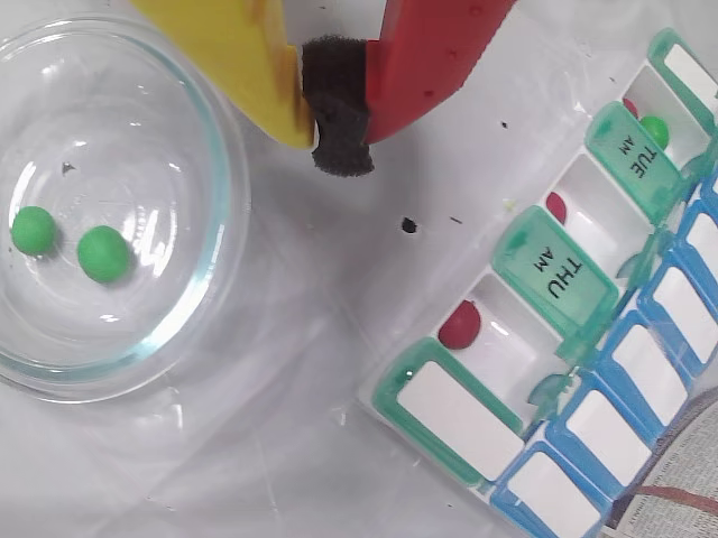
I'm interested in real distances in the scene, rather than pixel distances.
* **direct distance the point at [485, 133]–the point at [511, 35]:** 79mm
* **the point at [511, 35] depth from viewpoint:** 196mm
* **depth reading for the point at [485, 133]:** 190mm
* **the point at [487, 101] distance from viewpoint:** 192mm
